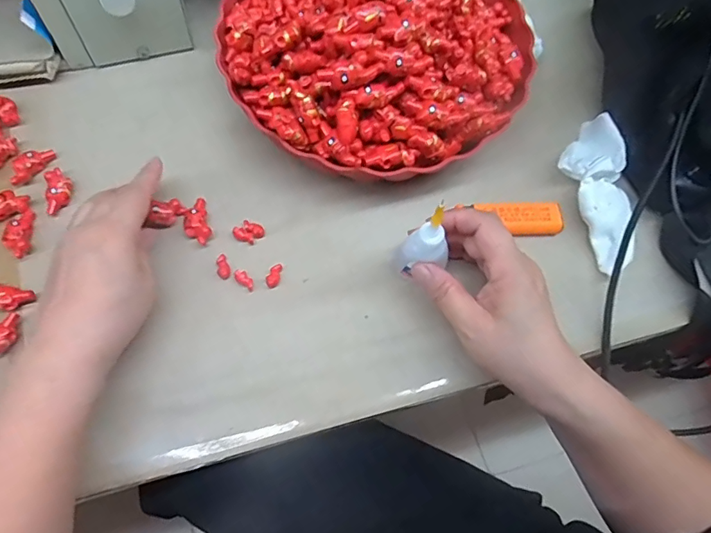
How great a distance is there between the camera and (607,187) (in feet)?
1.260

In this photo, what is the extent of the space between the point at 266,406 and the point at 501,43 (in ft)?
1.028

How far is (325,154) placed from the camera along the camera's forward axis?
13.52 inches

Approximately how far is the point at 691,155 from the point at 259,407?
363 millimetres

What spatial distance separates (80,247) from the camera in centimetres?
28.6

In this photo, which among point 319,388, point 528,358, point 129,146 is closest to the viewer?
point 528,358

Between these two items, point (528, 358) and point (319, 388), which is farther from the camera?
point (319, 388)

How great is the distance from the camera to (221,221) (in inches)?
14.45

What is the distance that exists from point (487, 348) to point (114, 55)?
1.262ft

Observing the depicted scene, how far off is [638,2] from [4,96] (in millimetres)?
499

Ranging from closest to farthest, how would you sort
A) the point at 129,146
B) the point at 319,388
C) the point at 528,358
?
1. the point at 528,358
2. the point at 319,388
3. the point at 129,146

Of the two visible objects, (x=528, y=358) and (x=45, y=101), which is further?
(x=45, y=101)

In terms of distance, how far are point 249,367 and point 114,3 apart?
0.283 meters

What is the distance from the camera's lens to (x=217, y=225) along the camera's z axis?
0.366 m

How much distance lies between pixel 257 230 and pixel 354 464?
0.637 feet

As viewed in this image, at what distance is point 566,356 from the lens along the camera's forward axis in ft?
0.996

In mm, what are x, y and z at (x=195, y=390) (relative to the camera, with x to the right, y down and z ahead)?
(-109, 84, 319)

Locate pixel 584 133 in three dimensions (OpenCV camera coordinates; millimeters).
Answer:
(191, -110, 427)

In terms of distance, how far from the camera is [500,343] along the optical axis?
29.8cm

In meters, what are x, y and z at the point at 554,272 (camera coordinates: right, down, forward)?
(0.156, 0.006, 0.395)

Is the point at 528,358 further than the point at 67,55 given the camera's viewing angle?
No

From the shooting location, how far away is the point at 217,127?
1.307ft

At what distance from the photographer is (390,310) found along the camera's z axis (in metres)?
0.352
